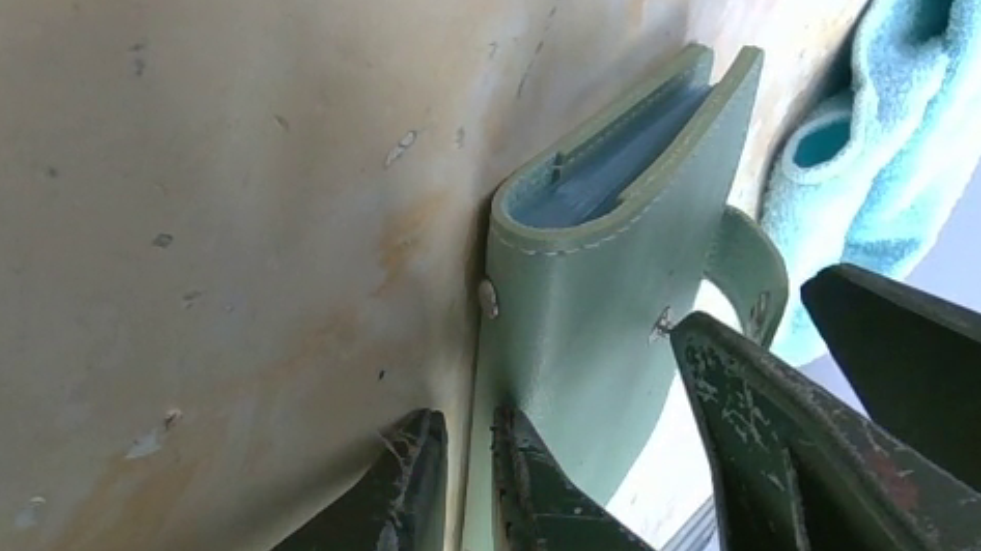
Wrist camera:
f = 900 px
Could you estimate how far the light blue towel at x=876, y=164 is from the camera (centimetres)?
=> 29.7 cm
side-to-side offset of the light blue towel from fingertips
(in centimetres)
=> 13.8 cm to the right
